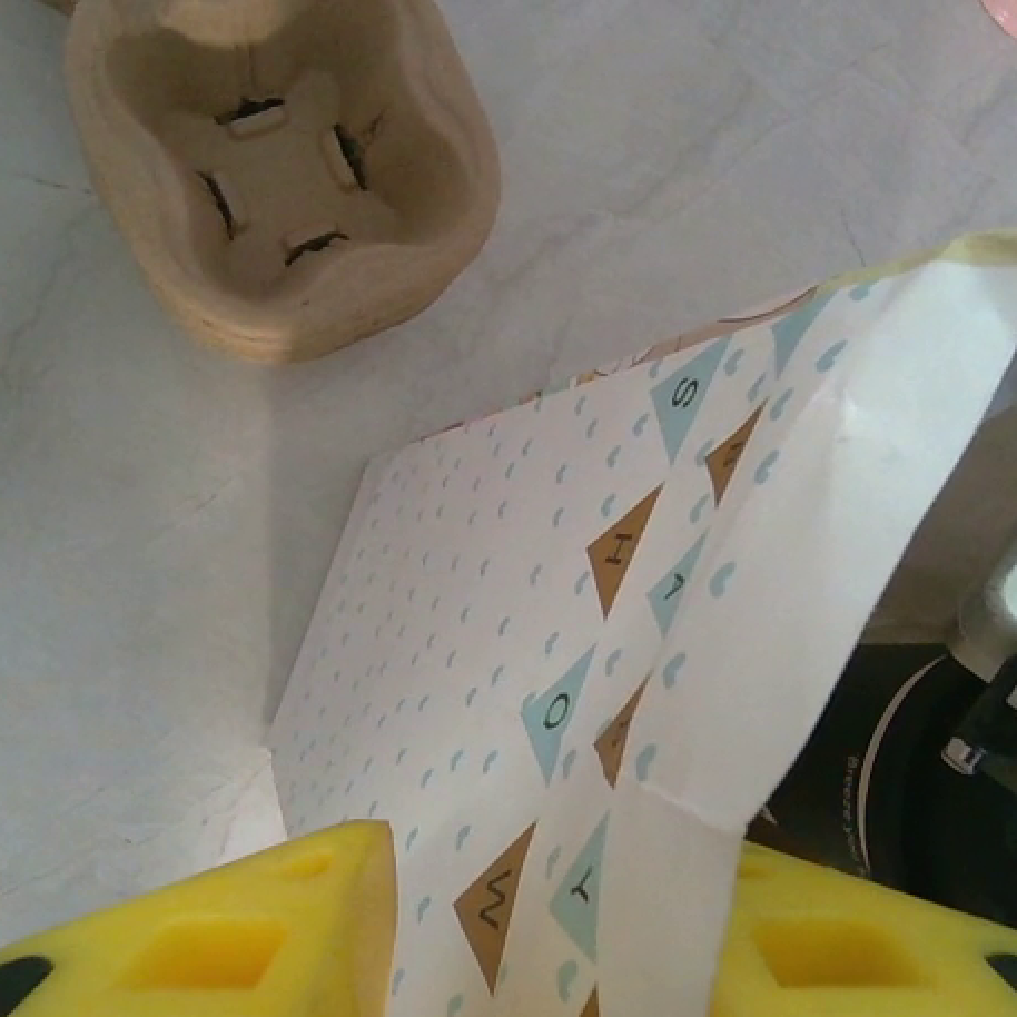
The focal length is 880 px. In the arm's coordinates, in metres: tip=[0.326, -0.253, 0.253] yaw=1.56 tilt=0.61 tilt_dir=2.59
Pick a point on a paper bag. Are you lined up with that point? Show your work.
Paper bag: at (599, 599)
Spot straight below the gripper: (489, 842)
Offset right in the picture ~ 0.015 m
Offset up in the picture ~ 0.028 m
Picture right, in the arm's axes = (cos(yaw), sin(yaw)) = (cos(1.56), sin(1.56)) = (0.011, 1.000)
Picture up, in the arm's axes = (-sin(yaw), cos(yaw)) = (-1.000, 0.011)
Move = offset right * picture right + offset up * picture up = 0.015 * (0.011, 1.000) + 0.028 * (-1.000, 0.011) = (-0.028, 0.015) m
Goal = tip + move = (0.326, -0.253) + (-0.028, 0.015) = (0.298, -0.238) m
Length of the move = sqrt((-0.028)**2 + 0.015**2) = 0.032 m
Lined up (within 0.02 m)? 0.032 >= 0.02, so no
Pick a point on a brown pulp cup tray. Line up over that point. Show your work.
Brown pulp cup tray: at (292, 154)
Spot straight below the gripper: (489, 842)
Offset right in the picture ~ -0.006 m
Offset up in the picture ~ 0.166 m
Picture right, in the arm's axes = (cos(yaw), sin(yaw)) = (cos(1.56), sin(1.56)) = (0.011, 1.000)
Picture up, in the arm's axes = (-sin(yaw), cos(yaw)) = (-1.000, 0.011)
Move = offset right * picture right + offset up * picture up = -0.006 * (0.011, 1.000) + 0.166 * (-1.000, 0.011) = (-0.166, -0.004) m
Goal = tip + move = (0.326, -0.253) + (-0.166, -0.004) = (0.160, -0.257) m
Length of the move = sqrt((-0.166)**2 + (-0.004)**2) = 0.166 m
Lined up already (within 0.02 m)? 0.166 >= 0.02, so no
